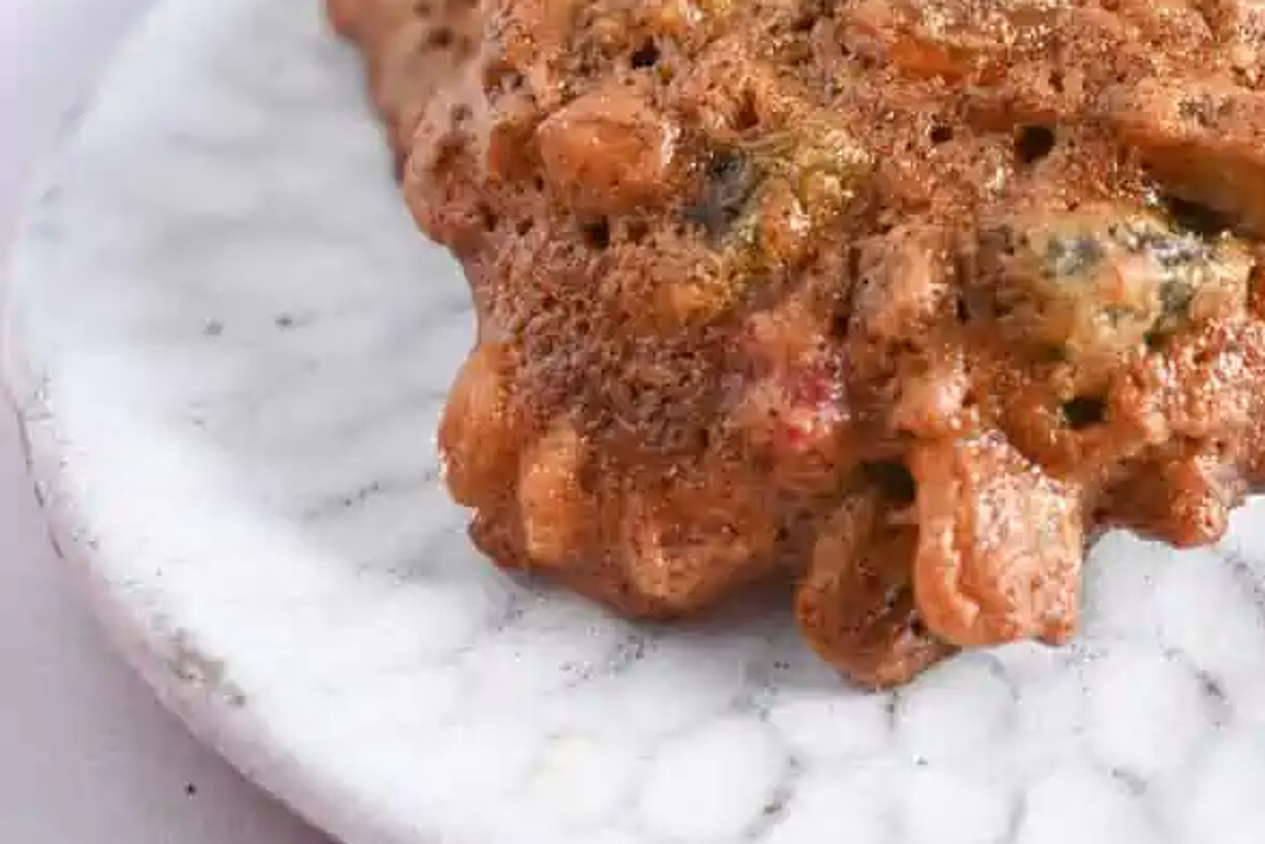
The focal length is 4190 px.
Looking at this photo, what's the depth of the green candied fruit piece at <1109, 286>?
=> 28.7 cm
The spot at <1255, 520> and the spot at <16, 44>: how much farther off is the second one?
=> 6.0 cm
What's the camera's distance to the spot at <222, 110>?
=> 32.8 cm
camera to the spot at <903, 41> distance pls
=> 29.7 cm
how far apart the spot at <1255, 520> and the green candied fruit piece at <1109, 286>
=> 2.3 cm
